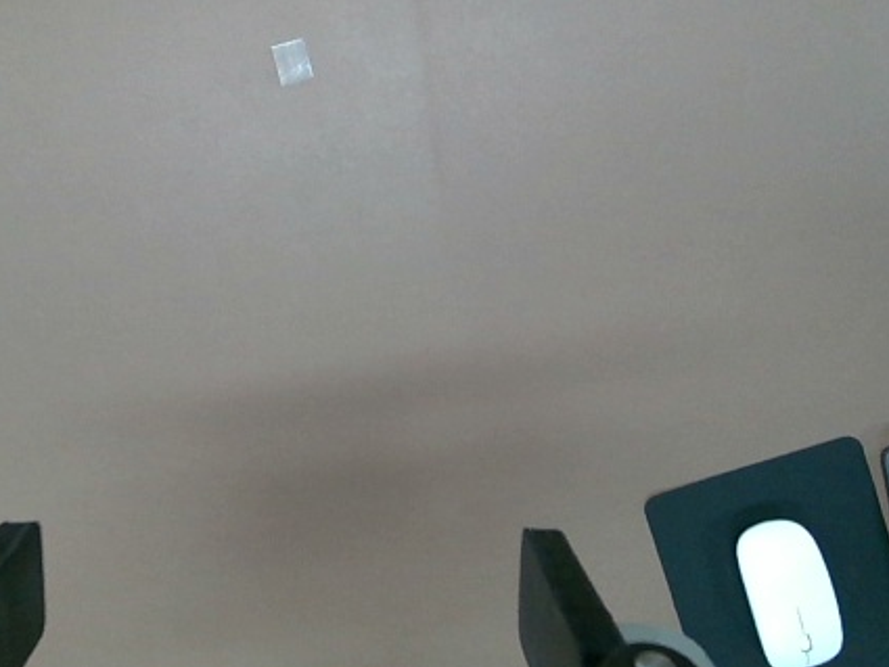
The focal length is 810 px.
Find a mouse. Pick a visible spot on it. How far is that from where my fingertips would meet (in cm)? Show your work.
Where the fingertips would meet: pixel (284, 545), depth ≈ 16.4 cm
Mouse: pixel (785, 580), depth ≈ 57.1 cm
Ahead = object depth − fingertip depth = 57.1 − 16.4 = 40.7 cm
Right of the fingertips ≈ 33.1 cm
Down from the fingertips ≈ 18.0 cm
Straight-line distance = √(ahead² + right² + down²) = √(40.7² + 33.1² + 18.0²) = 55.5 cm
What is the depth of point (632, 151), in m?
0.578
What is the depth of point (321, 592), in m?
0.609
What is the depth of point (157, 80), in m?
0.594
